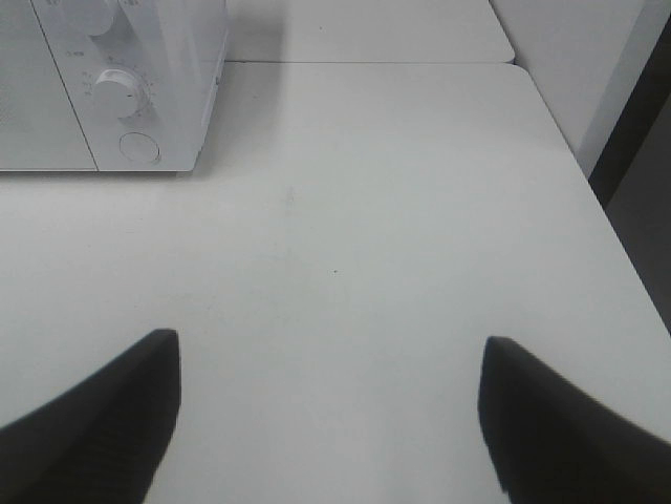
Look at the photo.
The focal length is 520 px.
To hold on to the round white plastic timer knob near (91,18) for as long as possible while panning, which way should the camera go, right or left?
left
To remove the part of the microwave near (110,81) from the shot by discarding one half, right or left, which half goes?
left
